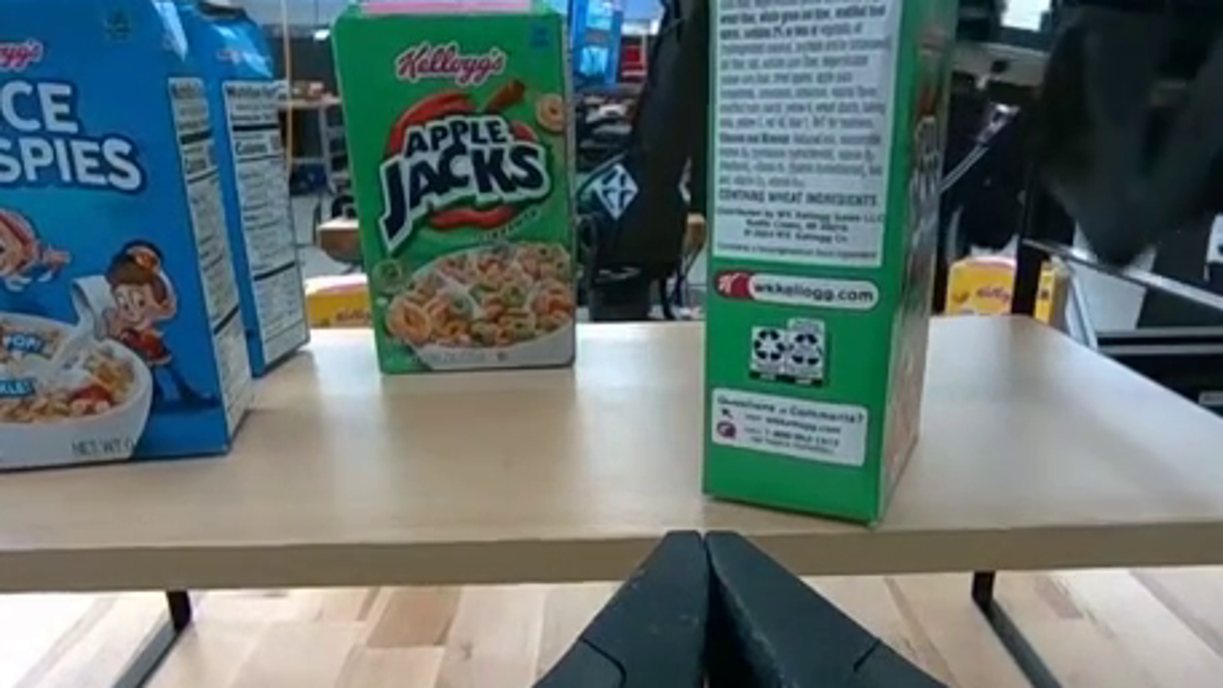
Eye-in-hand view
Do you know how wide the green box at pixel (450, 65) is?
[A] 3 in
[B] 7 in
[C] 5 in
[D] 12 in

A

Between the blue cereal box at pixel (231, 52) and the yellow box at pixel (980, 277), how far is it?
[A] 36 in
[B] 108 in
[C] 21 in
[D] 62 in

C

Roughly how long would you say the green box at pixel (450, 65) is?
[A] 5 in
[B] 17 in
[C] 9 in
[D] 33 in

A

